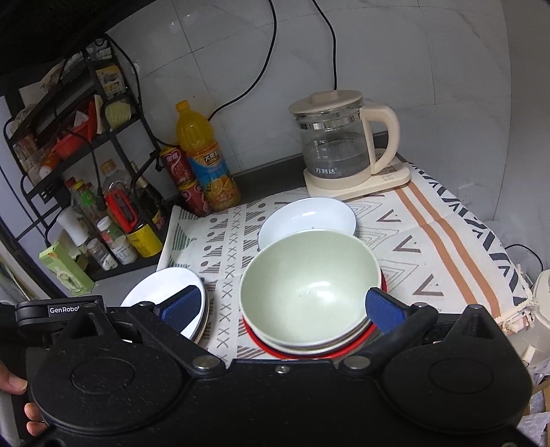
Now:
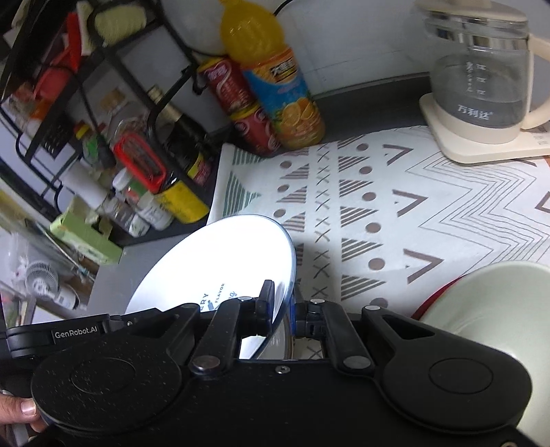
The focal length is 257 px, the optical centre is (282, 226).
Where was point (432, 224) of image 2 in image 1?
hidden
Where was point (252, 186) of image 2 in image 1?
[191, 234]
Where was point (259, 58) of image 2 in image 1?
[197, 149]
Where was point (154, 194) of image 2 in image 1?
[127, 233]
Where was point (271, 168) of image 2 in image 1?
[204, 223]
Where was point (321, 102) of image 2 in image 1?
[237, 178]
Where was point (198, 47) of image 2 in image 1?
[161, 138]
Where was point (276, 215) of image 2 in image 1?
[205, 249]
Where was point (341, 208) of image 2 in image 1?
[244, 241]
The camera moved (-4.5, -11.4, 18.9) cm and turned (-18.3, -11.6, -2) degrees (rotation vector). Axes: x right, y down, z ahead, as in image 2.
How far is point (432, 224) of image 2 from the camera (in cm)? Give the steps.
Match in image 1: hidden, so can't triangulate
Estimated depth ≈ 25.2 cm
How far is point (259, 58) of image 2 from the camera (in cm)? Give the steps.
Match in image 1: (197, 149)
Lens distortion: too large to triangulate
Estimated depth ≈ 28.9 cm
